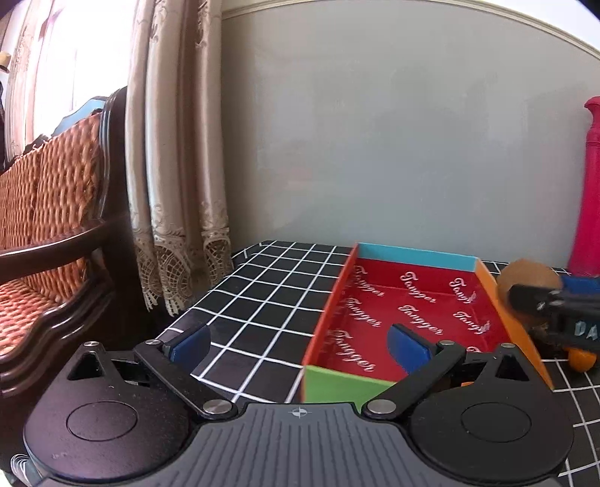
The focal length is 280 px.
Depth estimate for the black tablecloth located at (x=262, y=299), please. No need to be exact. Tell me briefly.

Around 35cm.

Is the pale grey-green wall located at (x=394, y=149) less than 24cm from the camera? Reply YES or NO.

NO

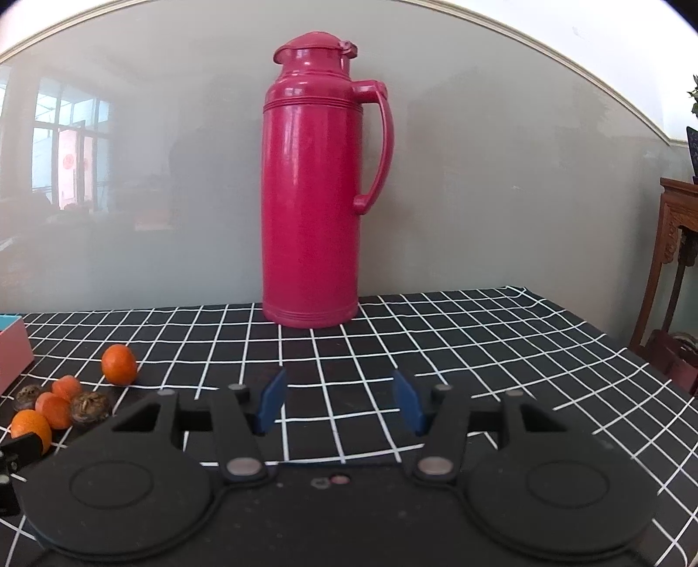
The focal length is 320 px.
Depth estimate for point (x=193, y=376), please. No need to be exact. Tell me briefly.

Around 30cm.

Is point (x=344, y=334) less than 60cm from the camera? Reply YES or NO.

YES

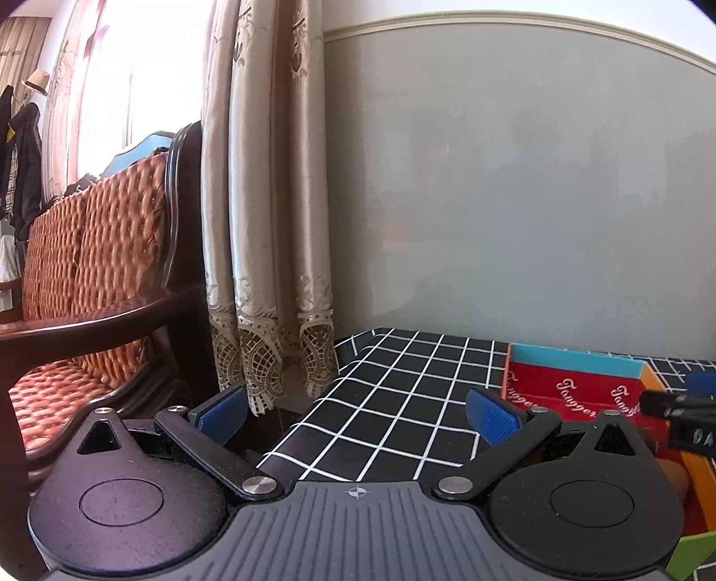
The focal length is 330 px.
Depth estimate for the woven chair located at (x=90, y=268), please. No need to be exact. Tell me briefly.

Around 66cm.

Is point (x=331, y=474) less than 10cm from the camera? Reply YES or NO.

NO

